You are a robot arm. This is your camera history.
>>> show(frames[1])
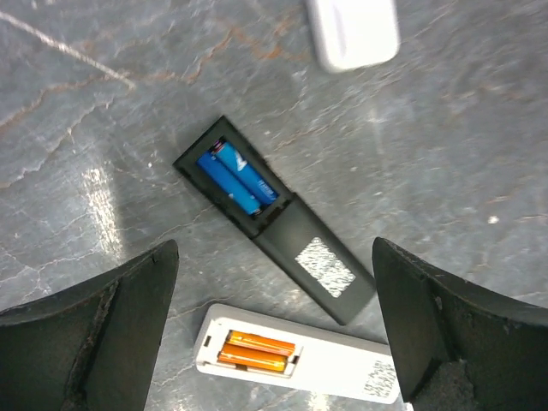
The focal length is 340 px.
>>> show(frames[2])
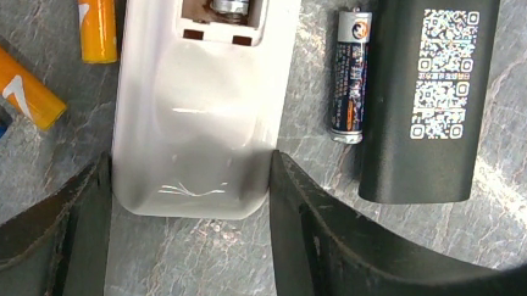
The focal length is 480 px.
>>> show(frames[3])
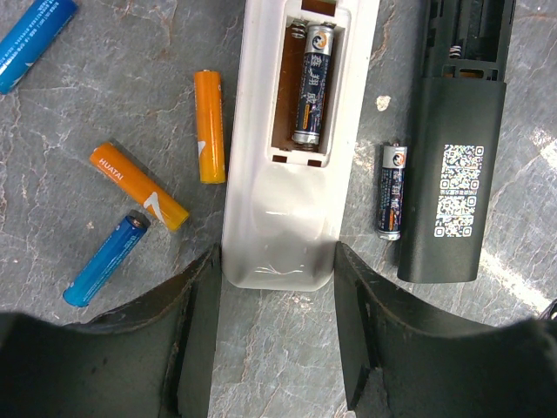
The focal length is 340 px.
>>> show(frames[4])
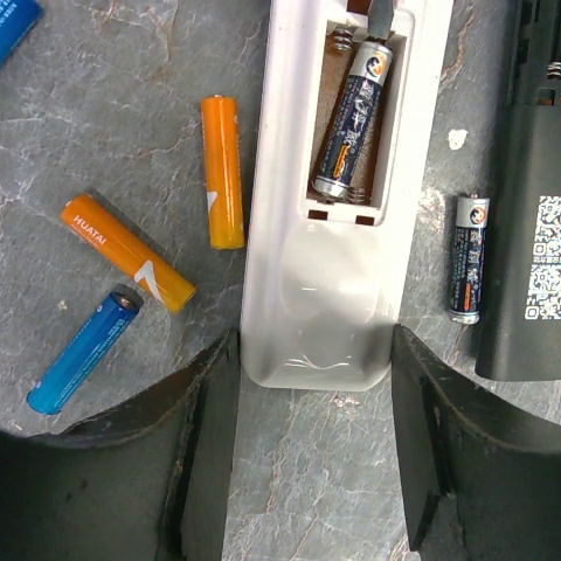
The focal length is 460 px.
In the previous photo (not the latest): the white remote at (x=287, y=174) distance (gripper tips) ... 38 mm.
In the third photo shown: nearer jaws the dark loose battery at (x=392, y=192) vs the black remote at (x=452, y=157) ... The dark loose battery.
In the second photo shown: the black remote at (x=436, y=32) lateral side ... Right.
